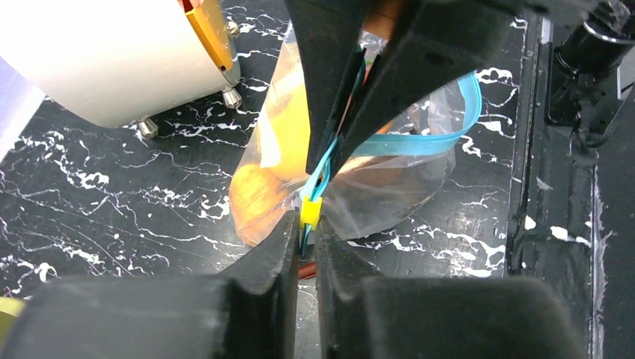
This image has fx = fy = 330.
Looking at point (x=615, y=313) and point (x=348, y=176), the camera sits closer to point (x=348, y=176).
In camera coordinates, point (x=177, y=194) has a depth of 42cm.
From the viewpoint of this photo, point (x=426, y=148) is 18cm away.
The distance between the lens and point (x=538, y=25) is 43cm.
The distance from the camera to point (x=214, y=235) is 39cm.
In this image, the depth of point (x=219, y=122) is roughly 45cm.
